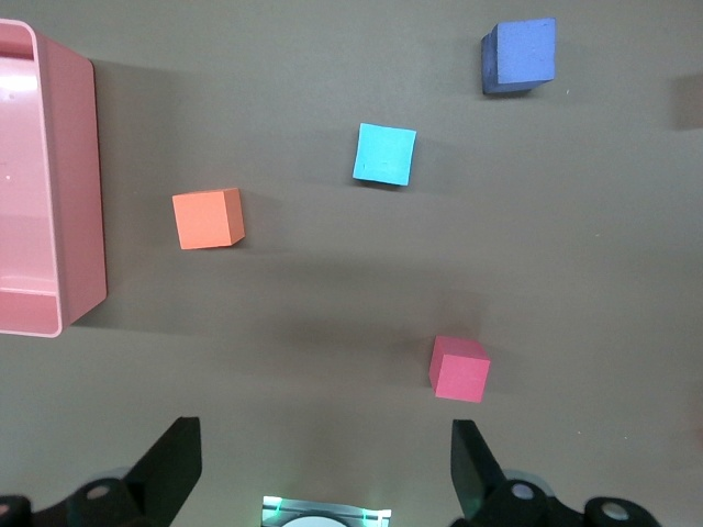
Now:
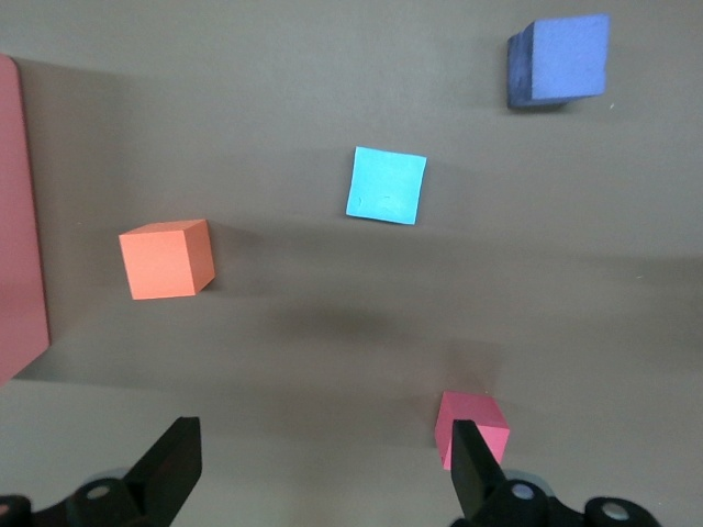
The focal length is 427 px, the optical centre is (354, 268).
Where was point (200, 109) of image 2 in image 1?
[235, 97]
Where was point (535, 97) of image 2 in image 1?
[500, 82]
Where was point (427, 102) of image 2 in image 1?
[418, 90]
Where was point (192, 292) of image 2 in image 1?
[229, 243]
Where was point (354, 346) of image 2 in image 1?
[360, 295]
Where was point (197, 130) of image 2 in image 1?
[232, 114]
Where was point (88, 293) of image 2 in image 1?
[140, 251]
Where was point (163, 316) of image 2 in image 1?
[201, 271]
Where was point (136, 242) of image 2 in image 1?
[186, 201]
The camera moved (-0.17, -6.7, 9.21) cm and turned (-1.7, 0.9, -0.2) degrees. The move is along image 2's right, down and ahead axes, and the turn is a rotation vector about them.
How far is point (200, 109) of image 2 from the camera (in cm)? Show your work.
Match in image 1: (235, 97)
Lens distortion: small
With the camera's turn undone = (235, 97) rotated by (1.7, -0.9, 0.2) degrees = (227, 81)
Parallax in y = 81 - 109 = -28 px
Pixels from centre = 81 - 268 = -187 px
Depth = (focal length · move down - pixels from centre · move ahead) / parallax = (427 · (-6.7) - (-187) · 9.21) / (-28) = (-2860.9 - (-1722.27)) / (-28) = -1138.63 / (-28) = 40.7 cm
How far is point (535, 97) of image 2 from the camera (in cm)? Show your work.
Match in image 1: (500, 82)
Lens distortion: small
With the camera's turn undone = (500, 82) rotated by (1.7, -0.9, 0.2) degrees = (495, 68)
Parallax in x = 495 - 535 = -40 px
Pixels from centre = 495 - 354 = 141 px
Depth = (focal length · move right - pixels from centre · move ahead) / parallax = (427 · (-0.17) - 141 · 9.21) / (-40) = (-72.59 - 1298.61) / (-40) = -1371.2 / (-40) = 34.3 cm
